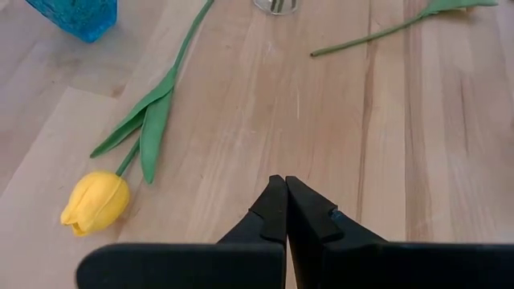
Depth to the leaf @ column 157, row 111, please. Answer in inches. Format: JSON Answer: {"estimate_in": 9.1}
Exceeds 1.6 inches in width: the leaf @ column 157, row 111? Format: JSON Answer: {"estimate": false}
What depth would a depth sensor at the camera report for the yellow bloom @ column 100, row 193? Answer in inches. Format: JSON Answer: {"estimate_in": 7.1}
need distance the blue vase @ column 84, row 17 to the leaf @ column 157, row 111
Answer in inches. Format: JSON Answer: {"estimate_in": 4.2}
